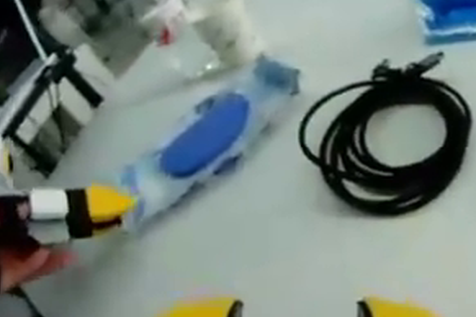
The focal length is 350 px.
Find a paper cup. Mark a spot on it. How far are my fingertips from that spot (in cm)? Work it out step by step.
Where the fingertips would meet: at (317, 276), depth ≈ 12.8 cm
Paper cup: at (221, 23), depth ≈ 37.3 cm
Ahead = object depth − fingertip depth = 37.3 − 12.8 = 24.5 cm
Right of the fingertips ≈ -8.8 cm
Down from the fingertips ≈ -18.2 cm
Straight-line distance = √(ahead² + right² + down²) = √(24.5² + (-8.8)² + (-18.2)²) = 31.8 cm
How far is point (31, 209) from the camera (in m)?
0.21
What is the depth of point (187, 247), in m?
0.25
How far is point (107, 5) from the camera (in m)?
4.00
